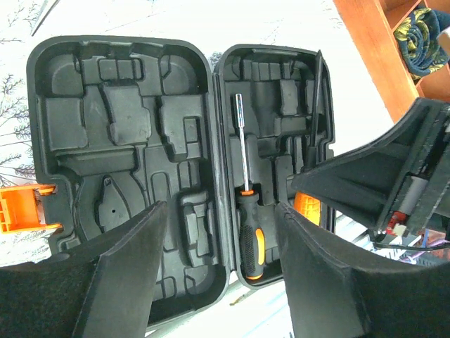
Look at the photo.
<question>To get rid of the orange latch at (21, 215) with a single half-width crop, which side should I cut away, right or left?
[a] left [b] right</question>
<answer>[a]</answer>
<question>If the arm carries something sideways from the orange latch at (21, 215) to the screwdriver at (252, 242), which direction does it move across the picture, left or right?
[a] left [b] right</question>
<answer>[b]</answer>
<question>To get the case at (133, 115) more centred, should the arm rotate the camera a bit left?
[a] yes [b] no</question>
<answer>[a]</answer>
